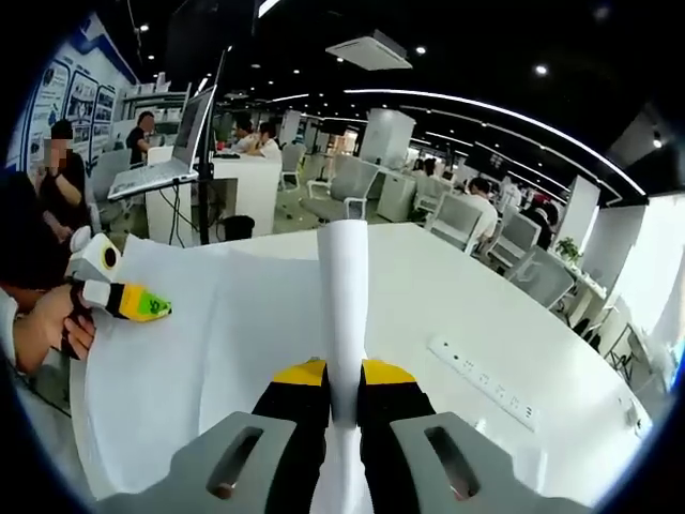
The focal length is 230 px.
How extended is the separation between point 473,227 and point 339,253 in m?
2.133

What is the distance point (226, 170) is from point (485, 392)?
6.484 feet

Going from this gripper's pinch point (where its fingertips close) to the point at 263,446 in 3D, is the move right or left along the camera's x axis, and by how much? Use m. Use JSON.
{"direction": "left", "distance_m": 0.038}

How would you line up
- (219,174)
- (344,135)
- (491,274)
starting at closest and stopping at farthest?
(491,274) < (219,174) < (344,135)

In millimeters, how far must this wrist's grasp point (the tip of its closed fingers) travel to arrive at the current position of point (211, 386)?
213

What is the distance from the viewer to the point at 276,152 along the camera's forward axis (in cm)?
217.2

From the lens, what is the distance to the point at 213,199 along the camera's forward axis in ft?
5.716

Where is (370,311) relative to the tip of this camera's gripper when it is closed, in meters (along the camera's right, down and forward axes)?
(0.041, 0.040, 0.288)

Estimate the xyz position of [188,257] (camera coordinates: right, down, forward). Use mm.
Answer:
(-338, -7, 412)

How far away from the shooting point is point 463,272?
0.680 m

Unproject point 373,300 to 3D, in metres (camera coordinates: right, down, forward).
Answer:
(0.060, 0.080, 0.444)

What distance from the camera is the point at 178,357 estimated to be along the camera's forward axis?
0.727 feet

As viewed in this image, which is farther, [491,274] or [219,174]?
[219,174]

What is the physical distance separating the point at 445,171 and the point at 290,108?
4.499 m

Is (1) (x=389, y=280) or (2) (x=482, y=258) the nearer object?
(1) (x=389, y=280)

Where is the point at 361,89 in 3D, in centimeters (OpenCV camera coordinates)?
(42.1, -397.8, 412.5)

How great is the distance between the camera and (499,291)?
0.616 metres

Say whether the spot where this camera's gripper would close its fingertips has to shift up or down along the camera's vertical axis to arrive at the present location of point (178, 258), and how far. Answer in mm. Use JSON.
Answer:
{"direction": "up", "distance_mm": 60}

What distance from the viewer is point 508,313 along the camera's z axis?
50.7cm

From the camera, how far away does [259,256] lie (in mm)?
488

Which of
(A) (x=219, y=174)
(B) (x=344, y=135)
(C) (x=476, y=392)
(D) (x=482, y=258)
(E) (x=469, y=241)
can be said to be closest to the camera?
(C) (x=476, y=392)

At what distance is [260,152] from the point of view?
212.4 centimetres

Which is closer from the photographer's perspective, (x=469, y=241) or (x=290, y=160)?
(x=469, y=241)

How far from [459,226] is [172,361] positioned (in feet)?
7.223

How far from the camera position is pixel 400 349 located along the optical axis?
1.123 ft

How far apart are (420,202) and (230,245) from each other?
3.263 metres

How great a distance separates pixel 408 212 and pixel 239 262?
3.601 meters
